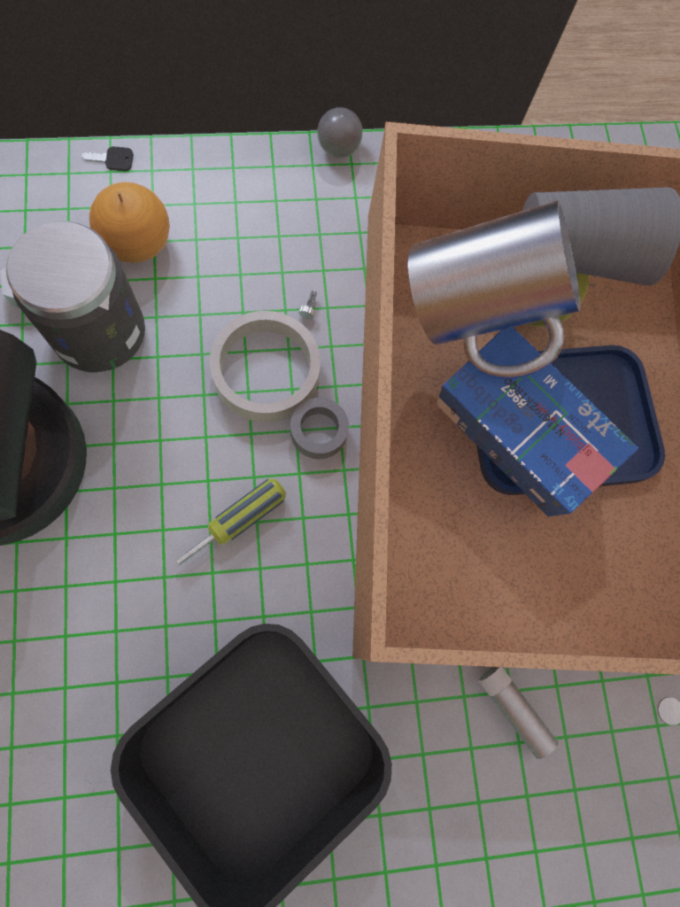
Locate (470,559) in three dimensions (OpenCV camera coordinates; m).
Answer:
(0.107, 0.087, 0.555)

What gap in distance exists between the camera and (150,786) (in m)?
0.48

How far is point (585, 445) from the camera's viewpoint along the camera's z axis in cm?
49.2

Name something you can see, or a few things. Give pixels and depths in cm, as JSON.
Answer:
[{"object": "ball", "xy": [339, 132], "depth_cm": 61.6}, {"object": "mug", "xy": [497, 283], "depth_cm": 44.8}]

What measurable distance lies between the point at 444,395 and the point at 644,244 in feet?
0.59

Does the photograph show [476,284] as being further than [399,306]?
No

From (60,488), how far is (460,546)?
320mm

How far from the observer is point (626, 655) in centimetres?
54.4

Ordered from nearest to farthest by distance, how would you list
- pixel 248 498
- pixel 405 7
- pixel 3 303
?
pixel 248 498 → pixel 3 303 → pixel 405 7

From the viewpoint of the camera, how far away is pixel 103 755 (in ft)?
1.64

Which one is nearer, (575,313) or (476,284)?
(476,284)

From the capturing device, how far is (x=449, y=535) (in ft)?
1.83

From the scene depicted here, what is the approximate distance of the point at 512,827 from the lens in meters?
0.51

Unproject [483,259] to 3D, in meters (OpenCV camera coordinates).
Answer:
(0.096, -0.129, 0.449)

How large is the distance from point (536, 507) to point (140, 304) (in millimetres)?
386

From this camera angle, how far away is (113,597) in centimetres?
52.9

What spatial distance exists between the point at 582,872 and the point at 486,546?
248mm

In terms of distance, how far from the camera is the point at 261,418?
22.36 inches
